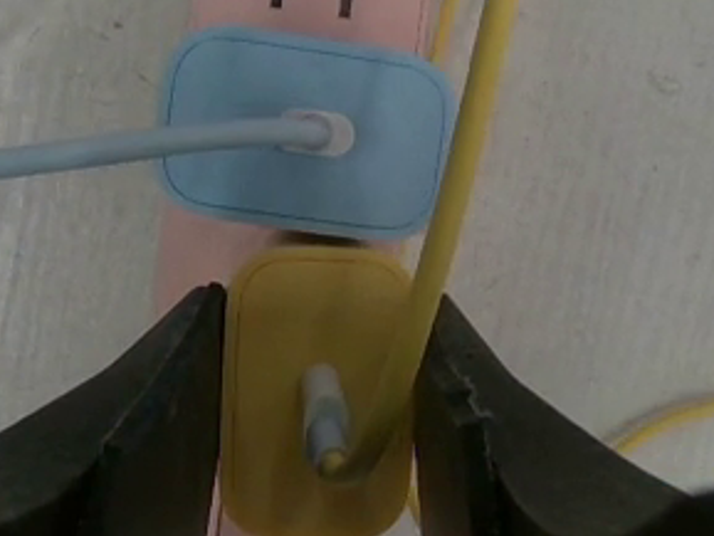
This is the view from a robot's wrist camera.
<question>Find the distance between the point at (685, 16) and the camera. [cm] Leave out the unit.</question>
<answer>21.3</answer>
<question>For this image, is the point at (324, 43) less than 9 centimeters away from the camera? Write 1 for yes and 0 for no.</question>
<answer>0</answer>
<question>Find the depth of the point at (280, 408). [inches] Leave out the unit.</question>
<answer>5.3</answer>
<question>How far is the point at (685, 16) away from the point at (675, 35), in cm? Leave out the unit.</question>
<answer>0.5</answer>
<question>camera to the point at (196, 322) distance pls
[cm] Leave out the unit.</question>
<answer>12.8</answer>
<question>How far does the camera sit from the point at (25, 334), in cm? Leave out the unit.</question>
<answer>20.5</answer>
